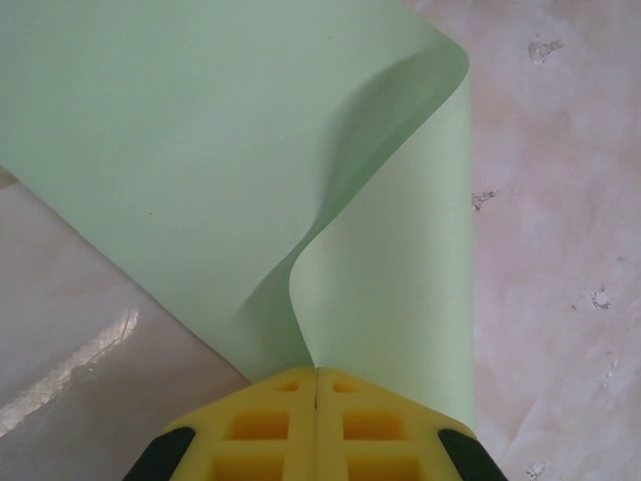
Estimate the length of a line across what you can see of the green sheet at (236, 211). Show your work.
Real span ≈ 9.8 cm
Edge pixels: (56, 211), (470, 211)
Span in pixels = 470 − 56 = 414 px
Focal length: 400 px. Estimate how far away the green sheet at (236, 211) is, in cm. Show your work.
Distance from the camera = focal length × real span ÷ span in pixels = 400 × 9.8 ÷ 414 = 9.5 cm
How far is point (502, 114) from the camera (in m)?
0.113
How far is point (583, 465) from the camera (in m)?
0.119
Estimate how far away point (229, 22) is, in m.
0.092
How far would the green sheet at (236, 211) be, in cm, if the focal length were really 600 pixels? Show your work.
Distance from the camera = focal length × real span ÷ span in pixels = 600 × 9.8 ÷ 414 = 14.2 cm
